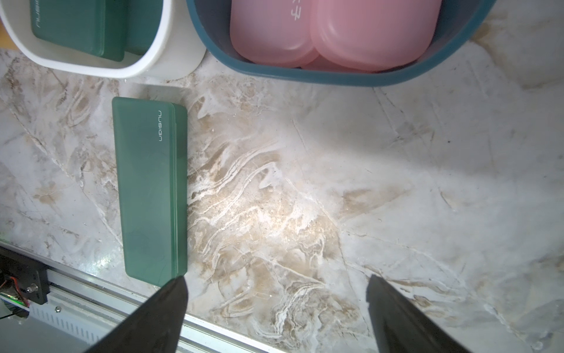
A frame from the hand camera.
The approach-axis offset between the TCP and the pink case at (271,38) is 10.0cm.
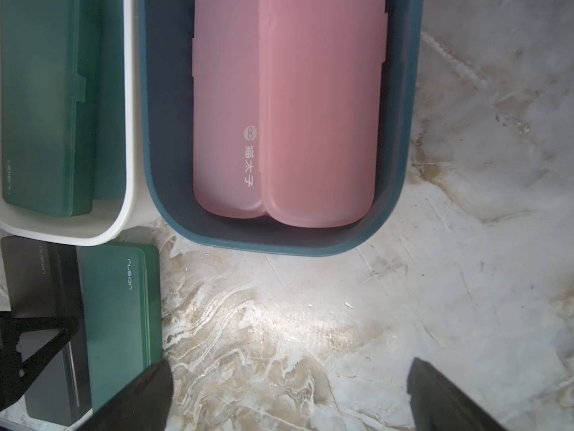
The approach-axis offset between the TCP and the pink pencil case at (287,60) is 11.7cm.
